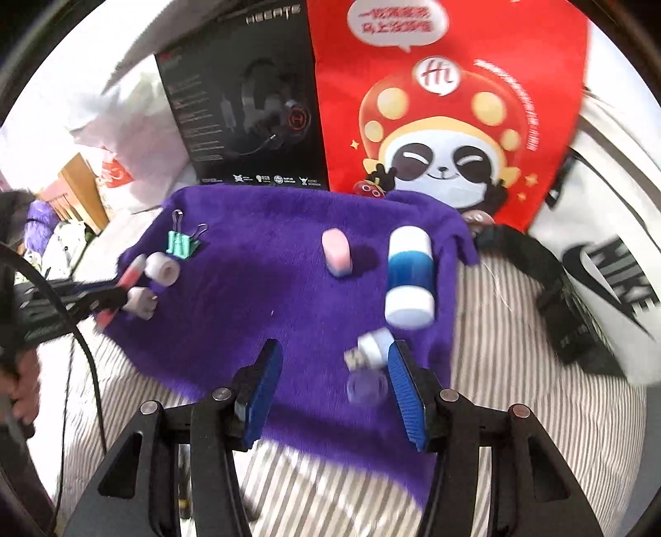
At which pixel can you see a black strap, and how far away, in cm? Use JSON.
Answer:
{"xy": [553, 289], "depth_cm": 16.4}

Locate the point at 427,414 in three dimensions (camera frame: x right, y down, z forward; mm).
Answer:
(30, 43, 70)

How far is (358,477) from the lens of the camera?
131 mm

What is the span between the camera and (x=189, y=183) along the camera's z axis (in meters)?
0.330

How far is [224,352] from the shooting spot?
18.6 cm

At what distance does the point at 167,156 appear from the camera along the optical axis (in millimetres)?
273

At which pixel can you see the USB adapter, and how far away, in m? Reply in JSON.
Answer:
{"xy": [369, 349], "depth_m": 0.160}

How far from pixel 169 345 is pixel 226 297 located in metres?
0.073

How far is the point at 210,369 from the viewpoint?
0.178 m

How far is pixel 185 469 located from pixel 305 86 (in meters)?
0.345

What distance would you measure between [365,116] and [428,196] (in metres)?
0.090

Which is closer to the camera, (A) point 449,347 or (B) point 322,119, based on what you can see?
(A) point 449,347

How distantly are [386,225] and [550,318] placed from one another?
0.590 ft

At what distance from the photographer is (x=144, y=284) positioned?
23.1 cm

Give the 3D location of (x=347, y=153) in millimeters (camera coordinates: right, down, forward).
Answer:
(11, -121, 221)

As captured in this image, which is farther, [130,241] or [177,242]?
[130,241]

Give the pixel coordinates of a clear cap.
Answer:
(365,386)

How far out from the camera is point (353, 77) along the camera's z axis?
0.157 meters

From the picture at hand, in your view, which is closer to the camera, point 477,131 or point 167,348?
point 477,131

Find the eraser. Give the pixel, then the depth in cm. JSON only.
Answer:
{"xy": [337, 251], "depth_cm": 19.4}

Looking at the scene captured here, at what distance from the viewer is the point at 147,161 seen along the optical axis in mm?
251

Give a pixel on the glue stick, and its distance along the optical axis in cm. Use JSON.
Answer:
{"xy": [410, 278], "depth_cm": 17.3}
